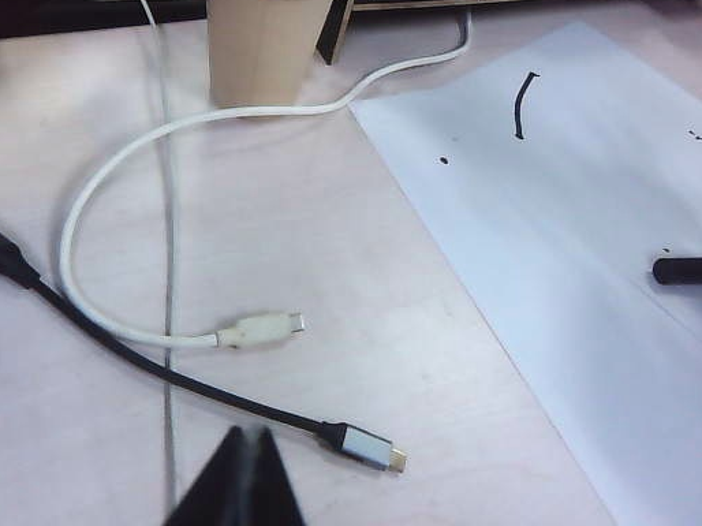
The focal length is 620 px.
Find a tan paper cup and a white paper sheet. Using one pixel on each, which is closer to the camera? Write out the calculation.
Tan paper cup: pixel (264, 30), depth: about 31.2 cm
White paper sheet: pixel (552, 222), depth: about 36.3 cm
Compare the depths: 31.2 < 36.3
Closer to the camera: tan paper cup
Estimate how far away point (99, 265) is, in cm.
28.5
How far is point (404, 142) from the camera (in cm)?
38.1
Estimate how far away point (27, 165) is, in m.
0.313
